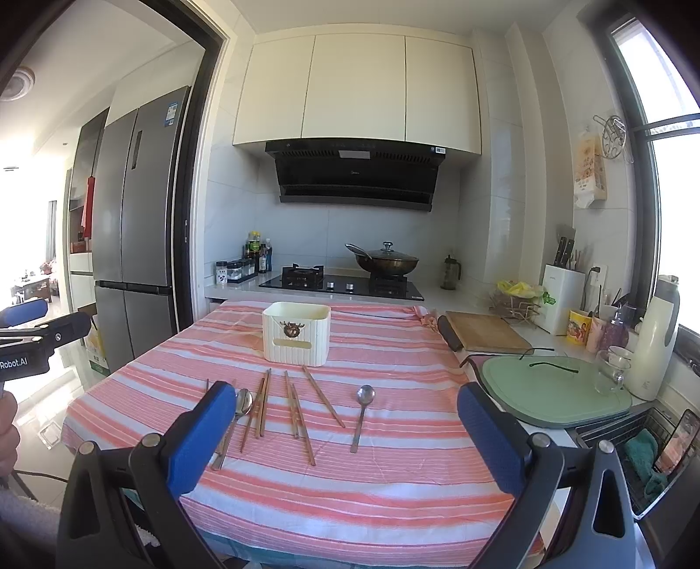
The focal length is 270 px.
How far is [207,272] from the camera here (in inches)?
45.38

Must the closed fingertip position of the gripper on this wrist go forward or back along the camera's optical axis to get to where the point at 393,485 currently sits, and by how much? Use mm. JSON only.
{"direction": "forward", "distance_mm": 184}

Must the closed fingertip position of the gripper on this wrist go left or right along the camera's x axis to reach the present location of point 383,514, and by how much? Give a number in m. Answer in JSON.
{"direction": "right", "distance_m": 0.047}

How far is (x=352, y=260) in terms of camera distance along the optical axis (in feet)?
5.32

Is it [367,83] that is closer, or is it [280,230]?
[367,83]

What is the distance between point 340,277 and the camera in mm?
1504

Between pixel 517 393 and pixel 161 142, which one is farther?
pixel 161 142

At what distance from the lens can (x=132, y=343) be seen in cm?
123.0

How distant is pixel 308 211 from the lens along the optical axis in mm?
1571

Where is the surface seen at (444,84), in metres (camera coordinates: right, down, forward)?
(0.504, -1.108, 0.962)

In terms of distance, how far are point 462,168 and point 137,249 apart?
1.86 m

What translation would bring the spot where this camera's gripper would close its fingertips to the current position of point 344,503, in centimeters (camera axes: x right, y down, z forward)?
(-0.2, 22.5, 15.0)

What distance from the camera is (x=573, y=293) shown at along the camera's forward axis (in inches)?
28.58

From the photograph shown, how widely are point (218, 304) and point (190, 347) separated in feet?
1.74

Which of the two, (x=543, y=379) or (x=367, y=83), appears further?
(x=367, y=83)

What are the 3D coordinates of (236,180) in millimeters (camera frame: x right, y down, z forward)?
(-598, -671, 1280)

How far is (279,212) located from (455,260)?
1098 mm

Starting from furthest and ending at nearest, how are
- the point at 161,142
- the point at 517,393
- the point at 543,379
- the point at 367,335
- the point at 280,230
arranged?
the point at 280,230
the point at 161,142
the point at 367,335
the point at 543,379
the point at 517,393

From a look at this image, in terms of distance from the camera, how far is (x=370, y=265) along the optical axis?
123.8 cm

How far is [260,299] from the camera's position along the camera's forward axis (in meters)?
1.10

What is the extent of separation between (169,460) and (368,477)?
349 mm

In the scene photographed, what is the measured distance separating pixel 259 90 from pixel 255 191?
2.152 ft

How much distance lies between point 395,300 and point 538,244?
26.56 inches

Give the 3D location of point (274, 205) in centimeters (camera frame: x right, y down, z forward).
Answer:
(-44.8, -60.9, 157.8)

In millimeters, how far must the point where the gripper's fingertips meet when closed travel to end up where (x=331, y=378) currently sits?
494

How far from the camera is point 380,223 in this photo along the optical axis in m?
1.55

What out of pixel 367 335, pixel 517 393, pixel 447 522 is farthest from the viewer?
pixel 367 335
